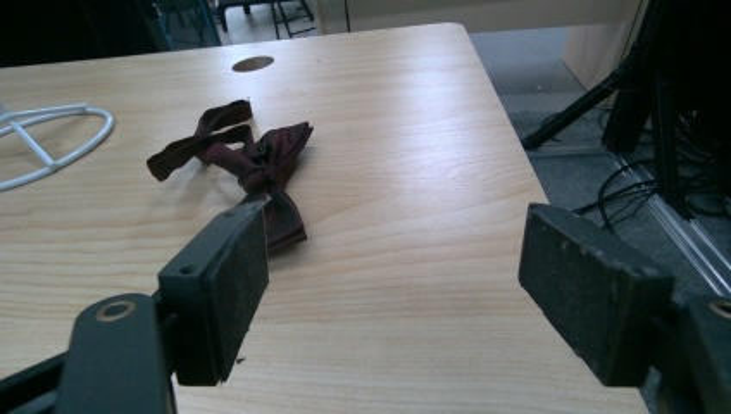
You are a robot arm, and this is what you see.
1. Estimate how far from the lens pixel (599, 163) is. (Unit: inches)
55.6 in
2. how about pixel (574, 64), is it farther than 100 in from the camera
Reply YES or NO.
NO
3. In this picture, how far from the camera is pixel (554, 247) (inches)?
3.4 in
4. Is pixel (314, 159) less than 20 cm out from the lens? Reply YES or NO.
NO
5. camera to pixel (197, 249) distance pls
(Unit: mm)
77 mm
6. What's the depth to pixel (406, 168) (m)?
0.242 m
